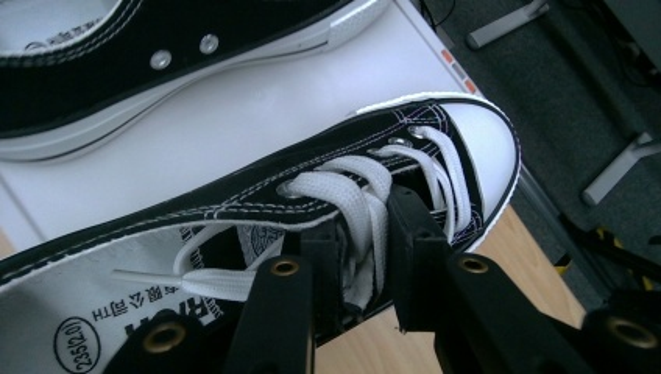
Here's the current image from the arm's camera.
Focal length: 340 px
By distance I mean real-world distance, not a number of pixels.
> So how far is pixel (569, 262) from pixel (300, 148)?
1429mm
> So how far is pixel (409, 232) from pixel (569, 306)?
460mm
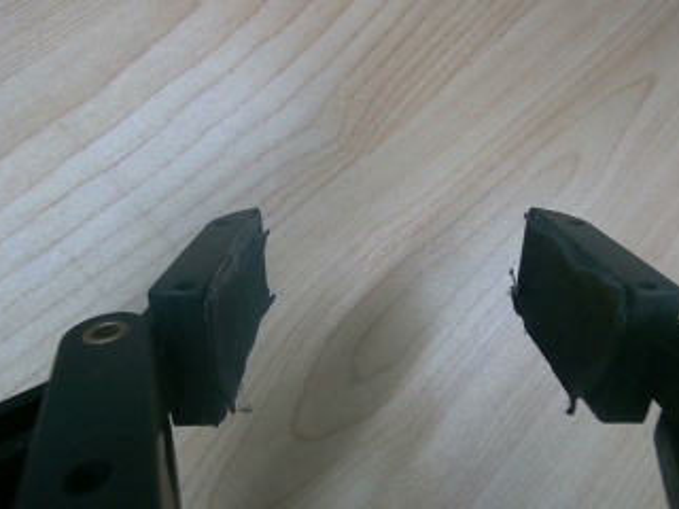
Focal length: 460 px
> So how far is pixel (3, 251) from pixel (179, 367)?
82mm
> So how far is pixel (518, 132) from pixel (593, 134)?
28mm
